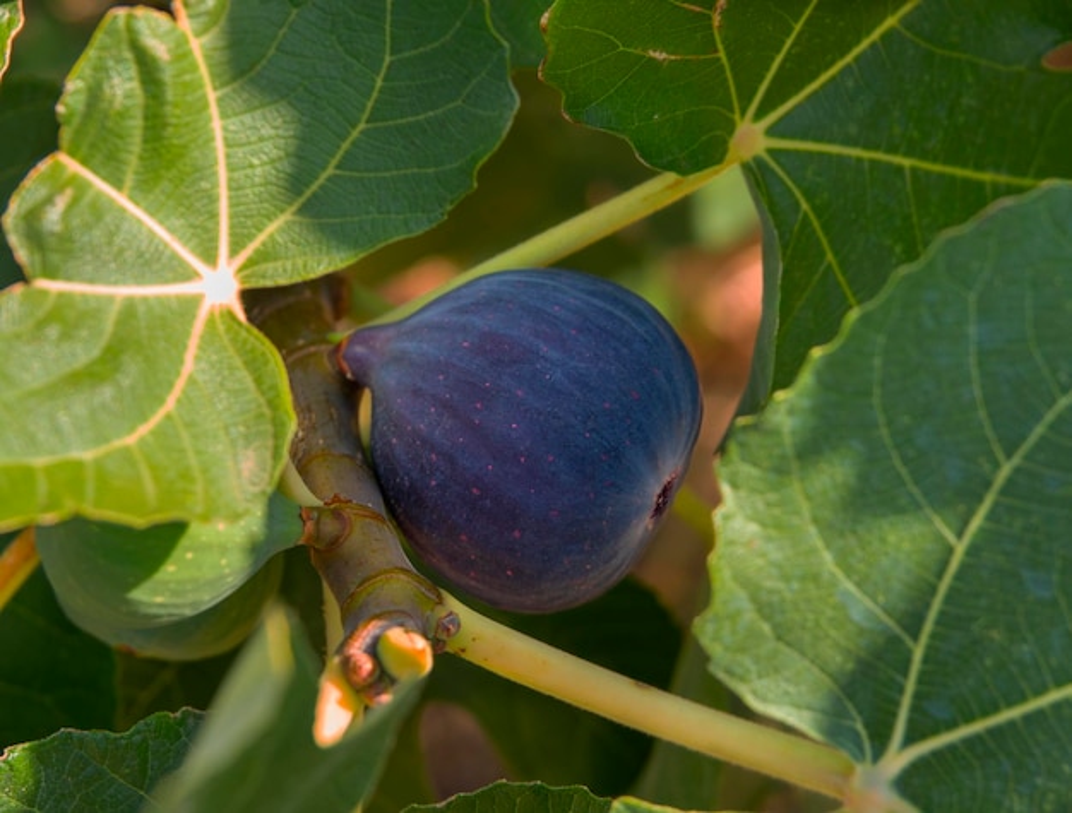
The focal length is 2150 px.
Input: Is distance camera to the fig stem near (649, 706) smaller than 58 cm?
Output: Yes.
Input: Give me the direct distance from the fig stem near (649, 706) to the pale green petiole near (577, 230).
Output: They're about 86 mm apart.
